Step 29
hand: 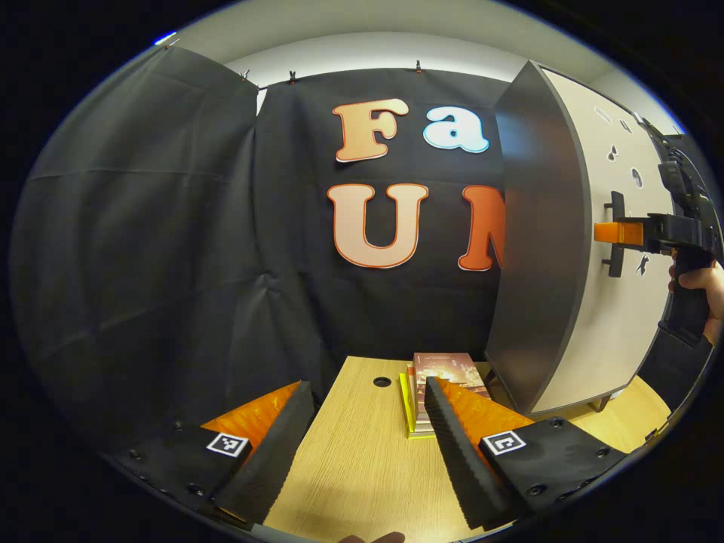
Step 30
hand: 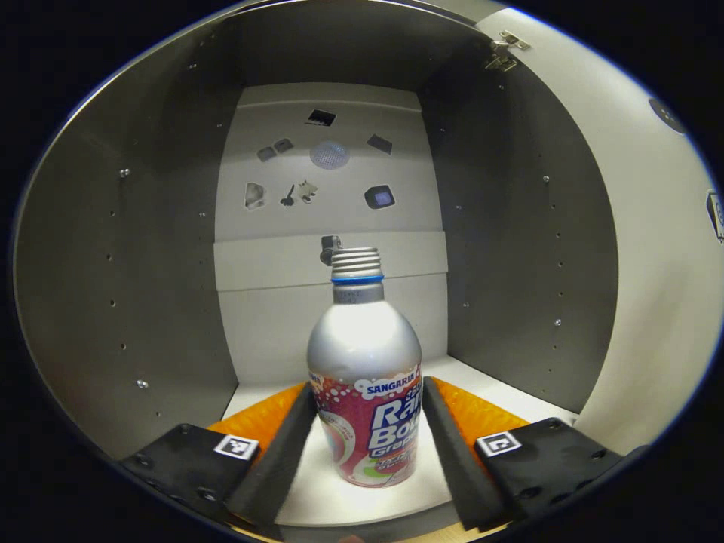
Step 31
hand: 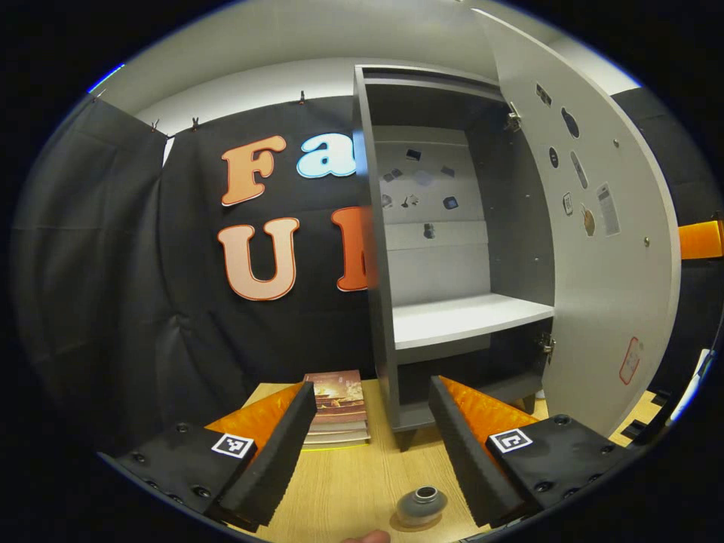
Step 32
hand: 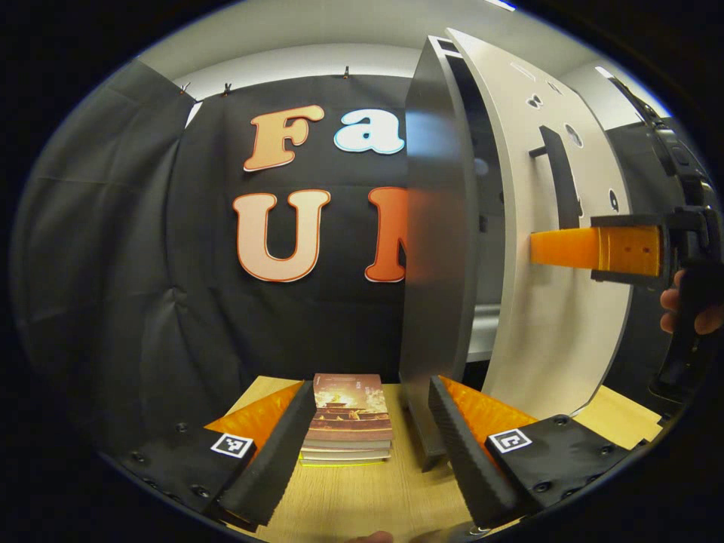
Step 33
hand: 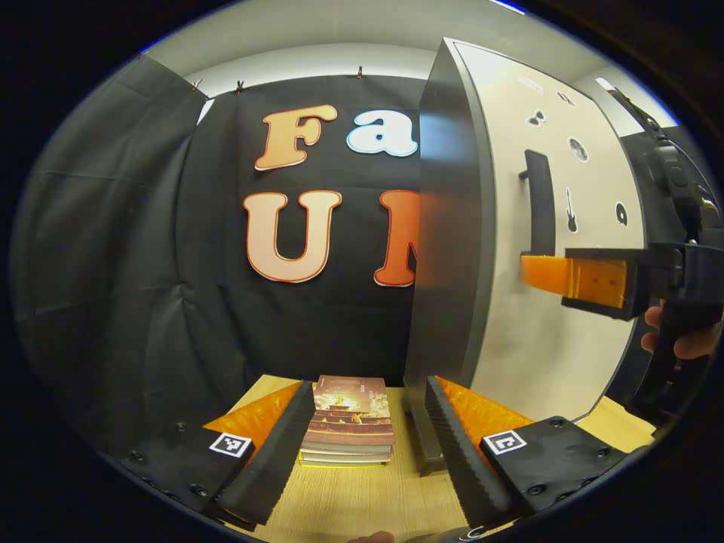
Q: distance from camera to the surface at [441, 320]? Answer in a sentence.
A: The range from the camera to the surface at [441, 320] is 337 millimeters.
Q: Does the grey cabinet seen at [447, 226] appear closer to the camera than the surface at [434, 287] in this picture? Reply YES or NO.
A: YES.
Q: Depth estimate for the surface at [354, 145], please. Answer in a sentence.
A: Looking through the camera, the surface at [354, 145] is about 702 millimeters away.
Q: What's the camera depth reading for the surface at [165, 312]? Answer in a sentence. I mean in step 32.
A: The camera is separated from the surface at [165, 312] by 594 millimeters.
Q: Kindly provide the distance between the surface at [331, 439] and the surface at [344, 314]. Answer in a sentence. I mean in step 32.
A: The segment joining the surface at [331, 439] and the surface at [344, 314] has a length of 436 millimeters.
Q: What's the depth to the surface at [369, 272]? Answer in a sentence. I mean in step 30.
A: The distance from the camera to the surface at [369, 272] is 114 millimeters.
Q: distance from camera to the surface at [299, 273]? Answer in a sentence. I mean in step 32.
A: In camera coordinates, the surface at [299, 273] has a depth of 710 millimeters.
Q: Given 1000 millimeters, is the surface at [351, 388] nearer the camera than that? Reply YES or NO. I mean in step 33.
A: YES.
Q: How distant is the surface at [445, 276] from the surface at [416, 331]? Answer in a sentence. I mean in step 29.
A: Between the surface at [416, 331] and the surface at [445, 276], the distance is 239 millimeters.
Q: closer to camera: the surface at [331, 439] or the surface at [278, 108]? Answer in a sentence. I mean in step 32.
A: Checking the surface at [331, 439] against the surface at [278, 108], the one with less depth is the surface at [331, 439].
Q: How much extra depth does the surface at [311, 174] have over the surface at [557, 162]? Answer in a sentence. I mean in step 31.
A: The depth of the surface at [311, 174] minus the depth of the surface at [557, 162] comes out to 527 millimeters.
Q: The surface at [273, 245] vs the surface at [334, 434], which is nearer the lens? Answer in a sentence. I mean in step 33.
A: Measured from the camera, the closer of the surface at [273, 245] and the surface at [334, 434] is the surface at [334, 434].
